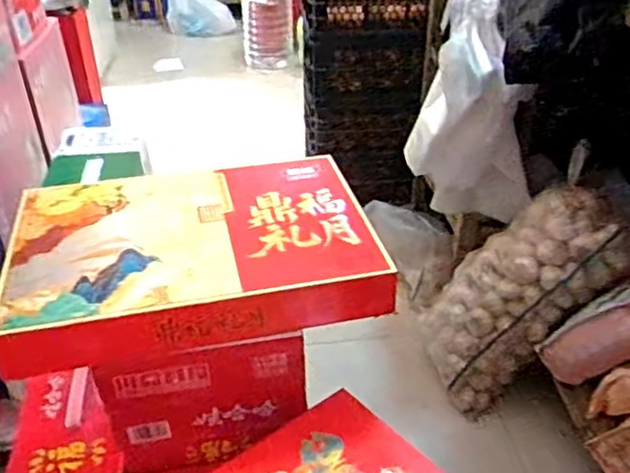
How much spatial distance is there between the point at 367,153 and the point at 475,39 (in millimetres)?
694

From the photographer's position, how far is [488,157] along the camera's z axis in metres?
1.236

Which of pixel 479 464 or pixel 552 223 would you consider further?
pixel 479 464

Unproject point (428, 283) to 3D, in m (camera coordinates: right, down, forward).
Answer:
(0.278, 0.115, 1.527)

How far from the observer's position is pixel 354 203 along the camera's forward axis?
720 mm

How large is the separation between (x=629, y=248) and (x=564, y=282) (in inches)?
5.00

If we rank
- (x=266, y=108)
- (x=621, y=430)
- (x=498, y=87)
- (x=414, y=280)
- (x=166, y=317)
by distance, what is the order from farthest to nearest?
(x=266, y=108) → (x=414, y=280) → (x=498, y=87) → (x=621, y=430) → (x=166, y=317)

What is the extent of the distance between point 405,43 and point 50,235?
1.216 meters

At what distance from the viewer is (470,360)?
126.0 centimetres

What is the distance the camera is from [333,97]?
1763 millimetres

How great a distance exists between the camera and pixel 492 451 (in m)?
1.312

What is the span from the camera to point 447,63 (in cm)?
116.0

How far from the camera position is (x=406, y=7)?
5.313 ft

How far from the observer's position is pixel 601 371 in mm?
1137

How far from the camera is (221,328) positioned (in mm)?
598

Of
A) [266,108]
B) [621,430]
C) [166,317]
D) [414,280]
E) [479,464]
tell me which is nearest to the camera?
[166,317]

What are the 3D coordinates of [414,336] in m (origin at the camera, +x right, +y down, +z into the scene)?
(0.219, 0.220, 1.369)

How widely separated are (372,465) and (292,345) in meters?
0.138

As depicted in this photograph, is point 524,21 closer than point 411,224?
Yes

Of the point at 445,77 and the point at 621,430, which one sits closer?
the point at 621,430

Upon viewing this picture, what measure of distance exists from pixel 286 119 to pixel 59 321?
1.867 meters

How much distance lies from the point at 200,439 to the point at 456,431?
0.810 m

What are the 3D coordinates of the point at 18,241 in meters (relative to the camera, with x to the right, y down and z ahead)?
(-0.313, 0.005, 0.665)
